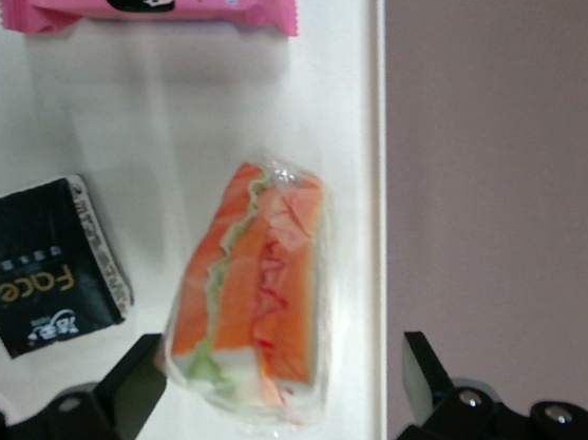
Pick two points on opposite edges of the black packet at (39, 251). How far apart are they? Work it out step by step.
True size ≈ 7.0 cm
Edge pixels: (20, 191), (68, 340)
Apparent size = √((68 - 20)² + (340 - 191)²) = 157 px
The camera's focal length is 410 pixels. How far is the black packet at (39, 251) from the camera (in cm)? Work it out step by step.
Distance from the camera = focal length × true size / apparent size = 410 × 7.0 / 157 = 18.3 cm
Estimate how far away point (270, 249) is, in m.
0.140
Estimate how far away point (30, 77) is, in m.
0.190
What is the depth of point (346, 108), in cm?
21.5
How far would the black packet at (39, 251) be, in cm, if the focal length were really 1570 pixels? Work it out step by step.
Distance from the camera = focal length × true size / apparent size = 1570 × 7.0 / 157 = 70.0 cm
